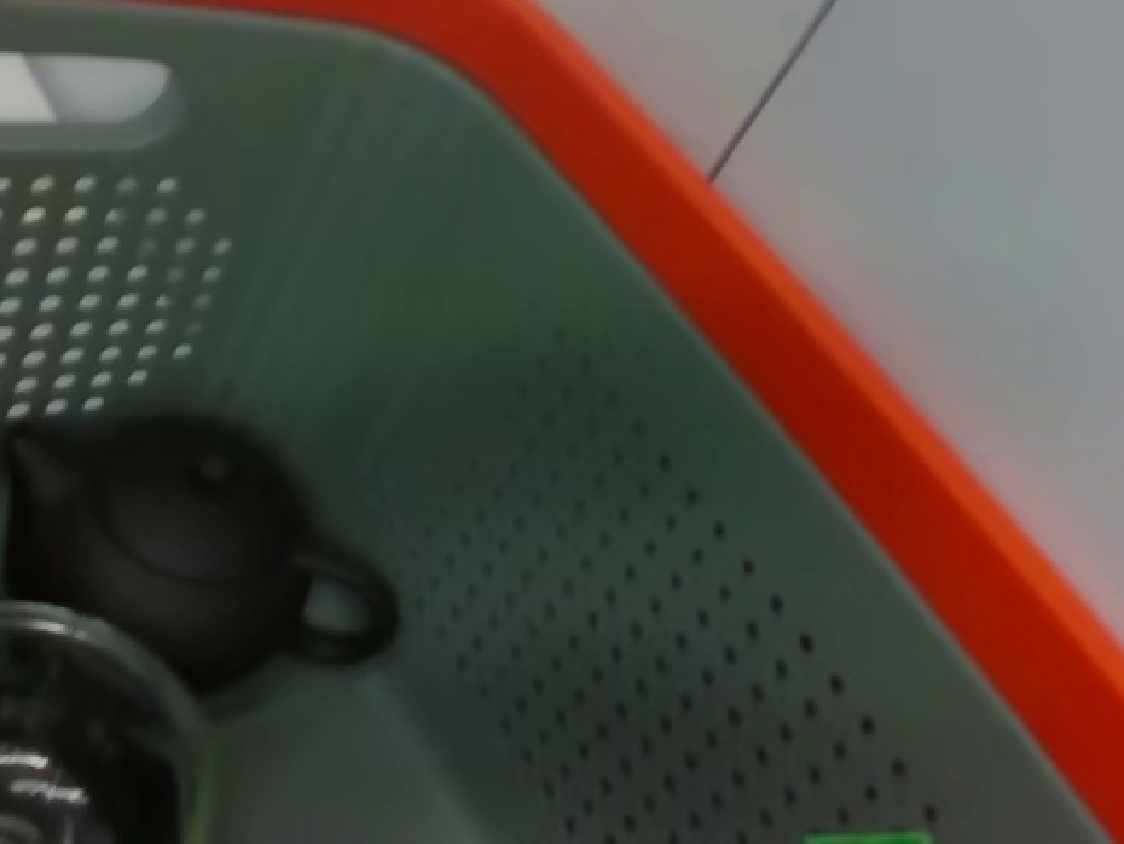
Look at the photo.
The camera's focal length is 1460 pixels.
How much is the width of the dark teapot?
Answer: The width of the dark teapot is 8.4 cm.
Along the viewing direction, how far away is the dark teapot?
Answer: The depth at the dark teapot is 36.6 cm.
